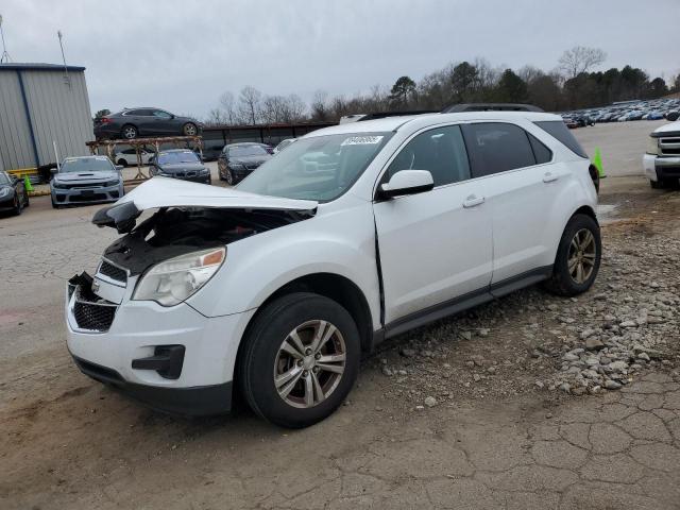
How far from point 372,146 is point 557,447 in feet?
7.32

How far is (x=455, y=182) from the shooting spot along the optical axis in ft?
13.1

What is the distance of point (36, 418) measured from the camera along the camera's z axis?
3541 millimetres

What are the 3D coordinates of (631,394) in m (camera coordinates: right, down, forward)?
(1.79, 0.86, 3.31)

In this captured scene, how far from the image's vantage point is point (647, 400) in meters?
3.23

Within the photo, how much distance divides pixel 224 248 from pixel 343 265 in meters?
0.74

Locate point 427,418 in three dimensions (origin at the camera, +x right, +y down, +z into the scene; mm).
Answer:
(526, 979, 3244)

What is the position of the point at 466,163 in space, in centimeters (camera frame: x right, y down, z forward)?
(97, -70, 412)

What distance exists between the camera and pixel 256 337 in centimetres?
288

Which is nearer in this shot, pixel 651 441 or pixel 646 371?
pixel 651 441

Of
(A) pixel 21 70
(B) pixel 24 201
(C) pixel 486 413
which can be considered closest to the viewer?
(C) pixel 486 413

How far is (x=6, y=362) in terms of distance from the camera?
448 cm

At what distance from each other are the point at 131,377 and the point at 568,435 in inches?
93.5

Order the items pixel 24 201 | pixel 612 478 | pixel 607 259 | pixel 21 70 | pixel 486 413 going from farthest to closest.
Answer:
pixel 21 70, pixel 24 201, pixel 607 259, pixel 486 413, pixel 612 478

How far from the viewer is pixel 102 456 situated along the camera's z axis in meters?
3.08

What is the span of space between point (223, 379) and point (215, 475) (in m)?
0.50

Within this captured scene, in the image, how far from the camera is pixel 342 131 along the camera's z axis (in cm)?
432

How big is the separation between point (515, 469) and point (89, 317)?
8.18ft

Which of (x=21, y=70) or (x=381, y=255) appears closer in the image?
(x=381, y=255)

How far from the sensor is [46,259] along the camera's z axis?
849cm

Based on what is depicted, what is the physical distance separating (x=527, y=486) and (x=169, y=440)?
200 cm

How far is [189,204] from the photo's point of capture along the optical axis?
2830mm

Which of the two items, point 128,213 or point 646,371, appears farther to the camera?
point 646,371
